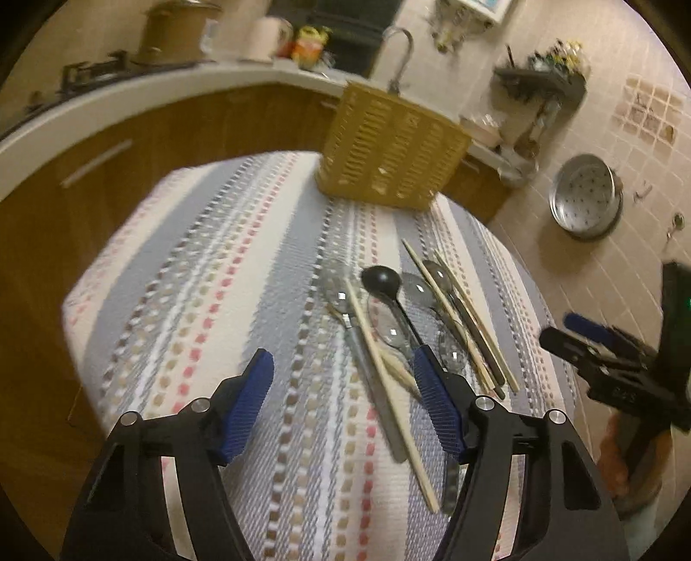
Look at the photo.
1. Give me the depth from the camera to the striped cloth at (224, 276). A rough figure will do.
Approximately 21 cm.
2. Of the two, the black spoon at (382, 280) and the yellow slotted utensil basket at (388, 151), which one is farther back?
The yellow slotted utensil basket.
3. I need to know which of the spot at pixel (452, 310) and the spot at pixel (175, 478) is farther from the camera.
The spot at pixel (452, 310).
